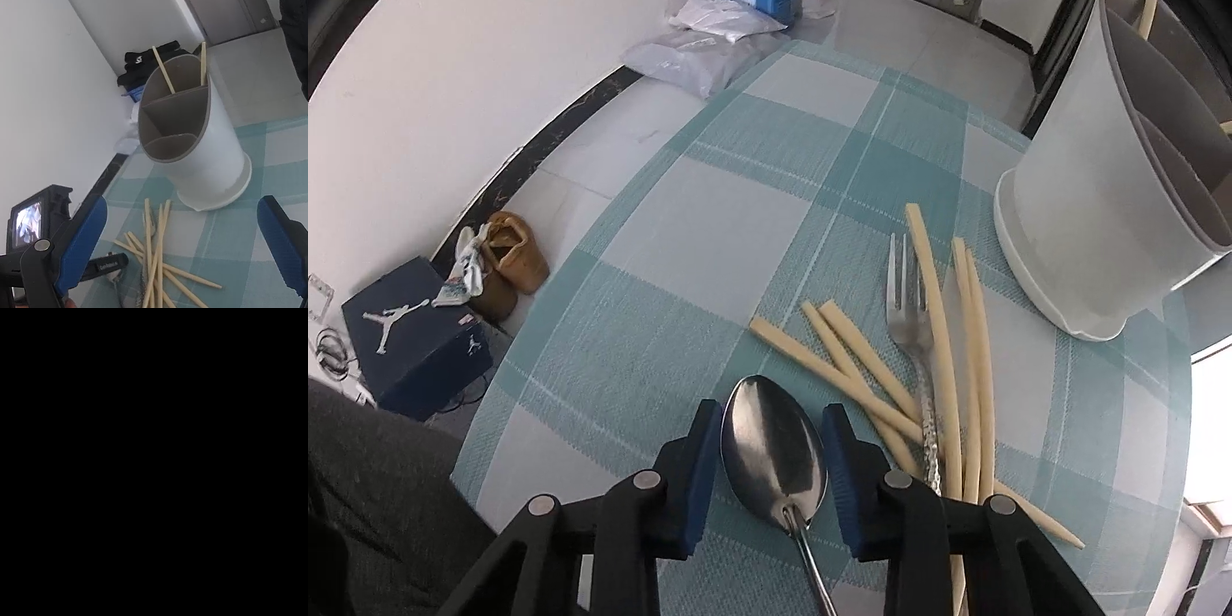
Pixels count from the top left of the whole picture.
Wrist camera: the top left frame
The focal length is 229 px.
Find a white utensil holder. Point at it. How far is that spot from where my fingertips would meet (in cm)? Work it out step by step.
Where the fingertips would meet: pixel (185, 199), depth ~ 12.9 cm
White utensil holder: pixel (200, 138), depth ~ 22.8 cm
Ahead = object depth - fingertip depth = 22.8 - 12.9 = 9.9 cm
Right of the fingertips ~ 1.5 cm
Down from the fingertips ~ -3.4 cm
Straight-line distance = sqrt(ahead**2 + right**2 + down**2) = sqrt(9.9**2 + 1.5**2 + (-3.4)**2) = 10.6 cm
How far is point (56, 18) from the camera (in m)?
1.05
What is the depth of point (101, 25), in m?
1.36
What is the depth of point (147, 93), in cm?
30.1
